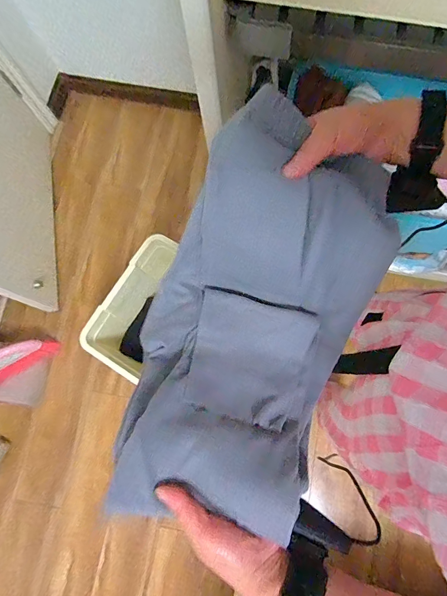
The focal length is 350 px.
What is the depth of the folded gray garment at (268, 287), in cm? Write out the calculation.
Edge pixels: (272, 84), (115, 514)
Real span ≈ 46.2 cm
Span in pixels = √((272 − 115)² + (514 − 84)²) = 458 px
Distance = focal length × real span / span in pixels = 350 × 46.2 / 458 = 35.3 cm
